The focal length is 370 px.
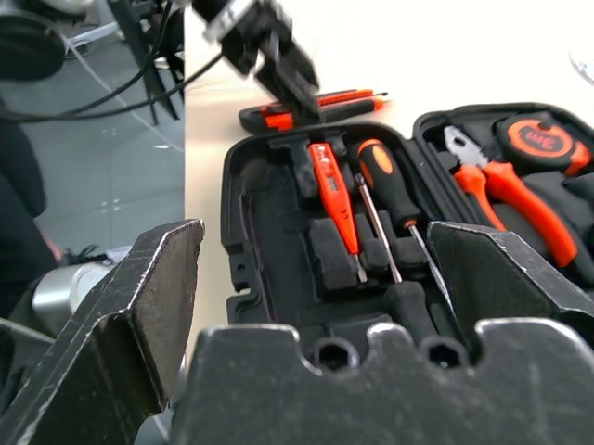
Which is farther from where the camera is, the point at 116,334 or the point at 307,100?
the point at 307,100

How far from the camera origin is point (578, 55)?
0.414 metres

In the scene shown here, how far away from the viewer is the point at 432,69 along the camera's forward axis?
0.407 m

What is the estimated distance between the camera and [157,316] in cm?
6.7

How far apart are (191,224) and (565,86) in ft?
1.431

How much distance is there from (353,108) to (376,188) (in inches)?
4.67

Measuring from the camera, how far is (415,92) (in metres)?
0.378

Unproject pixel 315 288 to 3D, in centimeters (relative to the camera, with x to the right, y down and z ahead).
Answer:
(1.2, 4.2, 22.4)

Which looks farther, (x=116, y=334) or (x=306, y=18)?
(x=306, y=18)

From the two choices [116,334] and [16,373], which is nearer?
[116,334]

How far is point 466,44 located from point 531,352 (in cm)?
49.2

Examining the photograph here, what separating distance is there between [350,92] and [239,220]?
19.7 cm

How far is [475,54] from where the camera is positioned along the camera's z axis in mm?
429

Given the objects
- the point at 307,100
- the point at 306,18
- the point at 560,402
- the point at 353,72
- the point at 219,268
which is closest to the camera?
the point at 560,402

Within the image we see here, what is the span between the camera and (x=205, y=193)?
0.957 feet

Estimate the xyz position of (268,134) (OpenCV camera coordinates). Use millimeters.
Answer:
(-20, -66, 289)

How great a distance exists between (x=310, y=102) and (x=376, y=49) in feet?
0.604

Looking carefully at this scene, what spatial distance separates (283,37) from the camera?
0.299 meters

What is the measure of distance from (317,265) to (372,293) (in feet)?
0.117

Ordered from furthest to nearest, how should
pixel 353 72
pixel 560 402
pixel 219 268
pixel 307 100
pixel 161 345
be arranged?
pixel 353 72 > pixel 307 100 > pixel 219 268 > pixel 161 345 > pixel 560 402

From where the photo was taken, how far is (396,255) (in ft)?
0.722

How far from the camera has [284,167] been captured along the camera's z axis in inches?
11.56

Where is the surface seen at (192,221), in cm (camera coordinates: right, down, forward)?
(-2.6, 0.0, 9.5)
